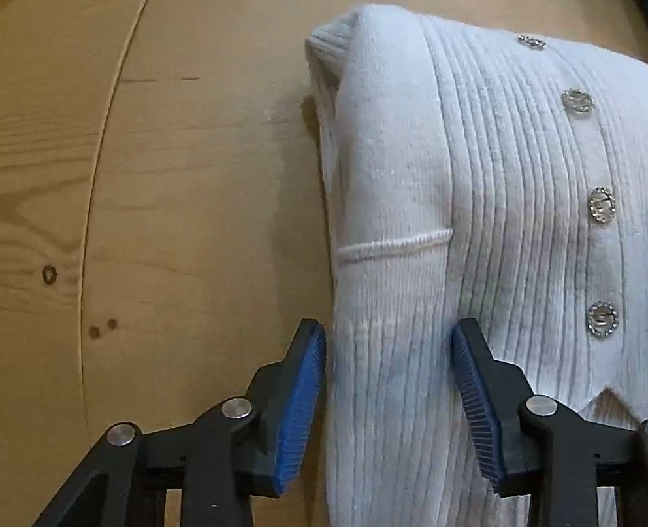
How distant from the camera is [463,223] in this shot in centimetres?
10.9

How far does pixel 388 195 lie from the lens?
4.32 inches

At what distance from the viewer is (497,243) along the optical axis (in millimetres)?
110

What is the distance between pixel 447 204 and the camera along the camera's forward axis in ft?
0.359
